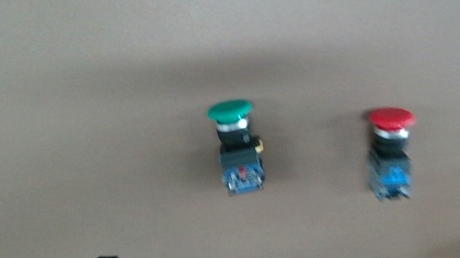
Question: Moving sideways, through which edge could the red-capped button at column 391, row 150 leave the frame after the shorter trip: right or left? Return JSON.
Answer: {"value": "right"}

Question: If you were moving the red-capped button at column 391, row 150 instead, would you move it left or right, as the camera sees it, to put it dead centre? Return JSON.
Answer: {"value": "left"}

